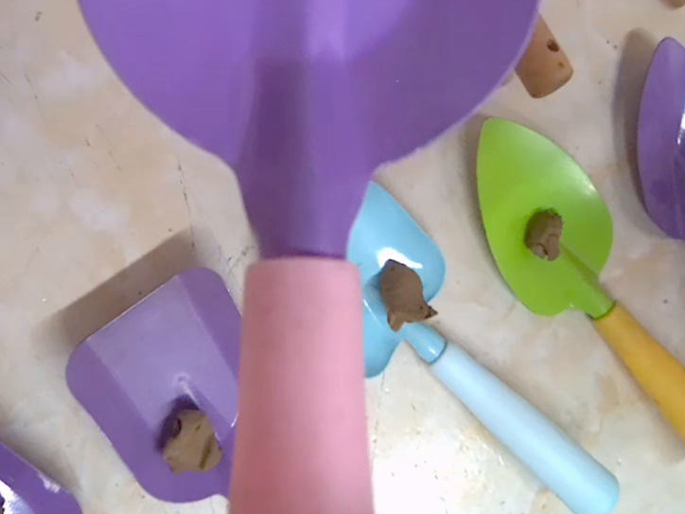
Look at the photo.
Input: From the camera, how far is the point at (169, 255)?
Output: 285 mm
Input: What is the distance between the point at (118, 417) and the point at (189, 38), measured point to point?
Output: 203 mm
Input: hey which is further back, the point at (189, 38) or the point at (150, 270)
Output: the point at (150, 270)
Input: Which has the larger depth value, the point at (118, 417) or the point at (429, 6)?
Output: the point at (118, 417)
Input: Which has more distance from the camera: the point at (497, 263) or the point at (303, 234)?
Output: the point at (497, 263)
